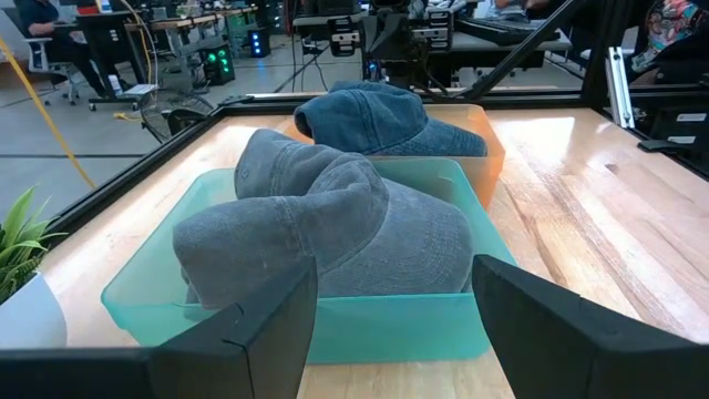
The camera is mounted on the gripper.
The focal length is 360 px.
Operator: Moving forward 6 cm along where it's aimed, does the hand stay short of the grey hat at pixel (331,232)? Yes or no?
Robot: yes
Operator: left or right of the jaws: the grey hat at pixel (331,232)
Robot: left
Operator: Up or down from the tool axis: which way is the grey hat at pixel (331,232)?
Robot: down
